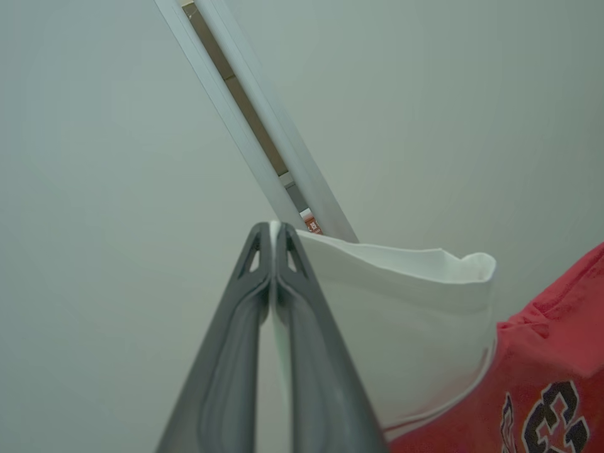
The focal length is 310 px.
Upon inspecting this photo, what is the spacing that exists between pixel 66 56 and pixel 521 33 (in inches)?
27.02

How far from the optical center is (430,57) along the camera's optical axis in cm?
52.3

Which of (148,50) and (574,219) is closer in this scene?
(148,50)

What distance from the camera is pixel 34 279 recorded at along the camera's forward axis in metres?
0.323

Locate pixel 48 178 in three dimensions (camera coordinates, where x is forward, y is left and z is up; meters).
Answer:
(0.326, 0.302, 0.057)

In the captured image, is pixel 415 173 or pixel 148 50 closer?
pixel 148 50

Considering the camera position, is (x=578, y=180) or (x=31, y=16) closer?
(x=31, y=16)

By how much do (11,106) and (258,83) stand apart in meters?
0.305

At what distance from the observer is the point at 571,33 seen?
537mm

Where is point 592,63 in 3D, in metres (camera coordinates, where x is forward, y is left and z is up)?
(0.596, -0.535, 0.300)

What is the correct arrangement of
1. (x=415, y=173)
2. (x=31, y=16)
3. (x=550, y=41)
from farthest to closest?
(x=550, y=41)
(x=415, y=173)
(x=31, y=16)

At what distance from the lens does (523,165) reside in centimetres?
56.2

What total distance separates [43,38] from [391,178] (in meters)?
0.497

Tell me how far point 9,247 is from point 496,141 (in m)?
0.730

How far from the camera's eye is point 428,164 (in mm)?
503

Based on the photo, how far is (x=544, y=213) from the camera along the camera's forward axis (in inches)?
22.24

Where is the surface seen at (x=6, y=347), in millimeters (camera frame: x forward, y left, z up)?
(308, 340, -142)

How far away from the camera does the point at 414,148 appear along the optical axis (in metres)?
0.499

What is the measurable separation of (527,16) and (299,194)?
495 millimetres

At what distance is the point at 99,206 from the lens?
0.345 meters

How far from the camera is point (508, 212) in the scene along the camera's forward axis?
54.0 cm

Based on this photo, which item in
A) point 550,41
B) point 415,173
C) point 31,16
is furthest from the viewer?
point 550,41

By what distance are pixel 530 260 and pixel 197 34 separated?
0.619 metres
